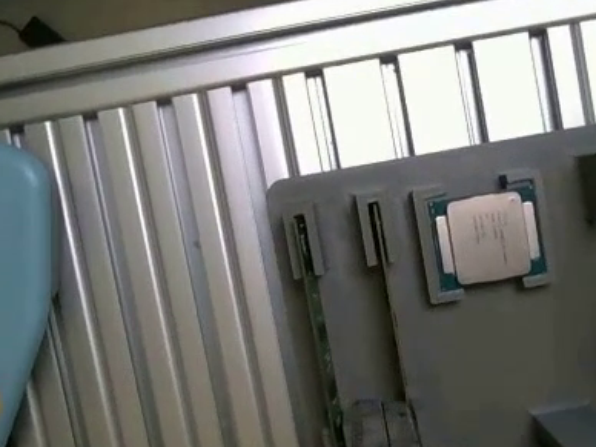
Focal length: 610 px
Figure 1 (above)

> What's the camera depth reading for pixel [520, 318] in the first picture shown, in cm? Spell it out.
Thirty-one centimetres.
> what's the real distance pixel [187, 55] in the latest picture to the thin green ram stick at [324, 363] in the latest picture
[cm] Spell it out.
Eighteen centimetres.
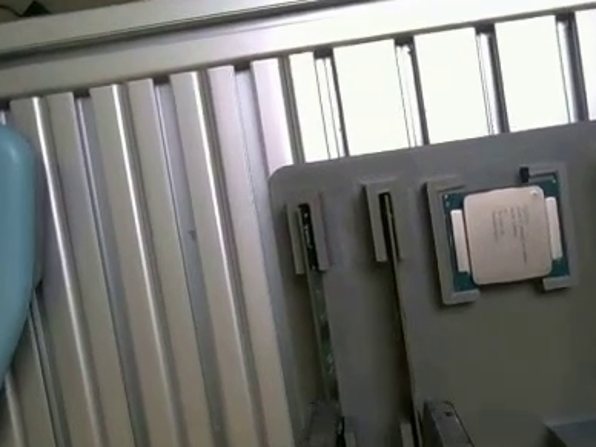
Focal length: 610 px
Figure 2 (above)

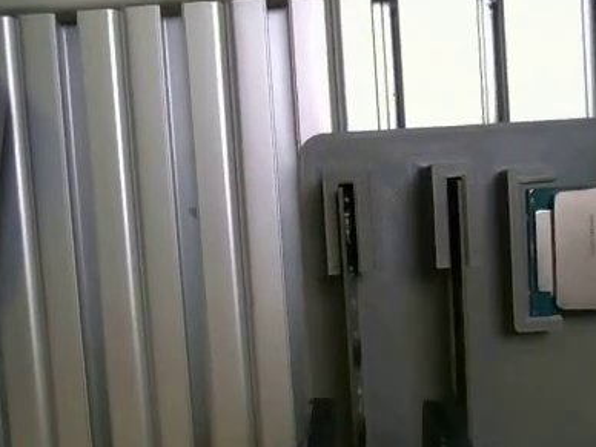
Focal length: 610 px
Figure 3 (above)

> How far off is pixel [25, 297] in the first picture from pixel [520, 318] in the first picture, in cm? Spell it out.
Twenty-five centimetres.
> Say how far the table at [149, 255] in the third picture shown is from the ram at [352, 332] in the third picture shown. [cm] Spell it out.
Nine centimetres.
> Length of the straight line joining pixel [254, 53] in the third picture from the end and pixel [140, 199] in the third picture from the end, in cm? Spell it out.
Ten centimetres.
